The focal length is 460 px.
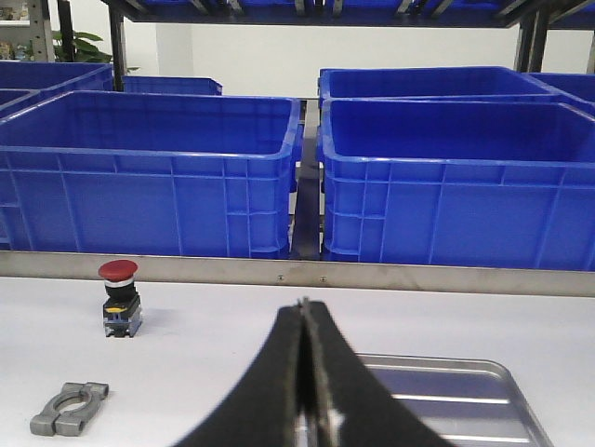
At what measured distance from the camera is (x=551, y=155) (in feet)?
2.58

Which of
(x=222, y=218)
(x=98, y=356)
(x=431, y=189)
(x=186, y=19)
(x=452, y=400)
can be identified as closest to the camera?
(x=452, y=400)

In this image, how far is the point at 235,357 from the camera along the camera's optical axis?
0.46 meters

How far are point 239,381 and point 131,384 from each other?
1.270ft

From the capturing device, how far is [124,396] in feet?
1.33

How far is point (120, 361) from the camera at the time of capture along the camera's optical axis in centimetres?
45.0

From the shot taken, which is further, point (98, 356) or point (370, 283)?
point (370, 283)

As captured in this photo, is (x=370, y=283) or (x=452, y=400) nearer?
(x=452, y=400)

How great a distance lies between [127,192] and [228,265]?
0.16 meters

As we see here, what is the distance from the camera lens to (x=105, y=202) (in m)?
0.58

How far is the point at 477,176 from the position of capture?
1.761ft

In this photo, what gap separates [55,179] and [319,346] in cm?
57.2

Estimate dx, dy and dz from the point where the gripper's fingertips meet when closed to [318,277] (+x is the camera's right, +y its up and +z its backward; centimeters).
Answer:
(2.8, -5.2, -48.3)

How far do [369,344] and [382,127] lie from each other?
44.8cm

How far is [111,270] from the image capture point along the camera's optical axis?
474 mm

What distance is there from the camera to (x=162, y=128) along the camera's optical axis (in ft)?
2.76

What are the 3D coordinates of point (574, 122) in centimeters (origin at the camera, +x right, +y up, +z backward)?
(44.6, 14.4, -73.7)

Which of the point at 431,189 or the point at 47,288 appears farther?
the point at 47,288

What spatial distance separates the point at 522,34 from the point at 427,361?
202.6 cm

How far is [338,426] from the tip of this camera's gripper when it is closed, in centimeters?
5.1

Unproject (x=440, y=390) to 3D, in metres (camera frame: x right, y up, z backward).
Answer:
(0.130, -0.158, -0.412)

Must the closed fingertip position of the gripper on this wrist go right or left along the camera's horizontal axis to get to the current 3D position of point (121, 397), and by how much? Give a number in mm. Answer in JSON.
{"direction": "left", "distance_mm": 154}

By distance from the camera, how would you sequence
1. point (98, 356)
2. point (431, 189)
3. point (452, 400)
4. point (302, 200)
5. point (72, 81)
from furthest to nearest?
point (72, 81), point (302, 200), point (431, 189), point (98, 356), point (452, 400)

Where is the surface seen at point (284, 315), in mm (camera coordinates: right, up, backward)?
(-3, -24, -107)

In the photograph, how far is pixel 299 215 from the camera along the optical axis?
2.341 ft

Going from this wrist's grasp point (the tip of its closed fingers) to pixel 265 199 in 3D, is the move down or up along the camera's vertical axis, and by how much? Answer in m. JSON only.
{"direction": "up", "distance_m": 0.048}

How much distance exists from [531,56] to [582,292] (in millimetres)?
1767
